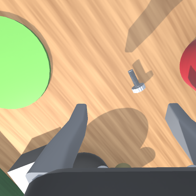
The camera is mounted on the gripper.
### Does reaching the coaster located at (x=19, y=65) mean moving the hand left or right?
For the coaster located at (x=19, y=65), it's left.

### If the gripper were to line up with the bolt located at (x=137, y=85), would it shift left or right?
That's right.

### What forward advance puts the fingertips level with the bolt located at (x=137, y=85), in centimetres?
About 4.2 cm along the axis.

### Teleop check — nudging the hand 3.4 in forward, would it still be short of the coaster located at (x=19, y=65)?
nope

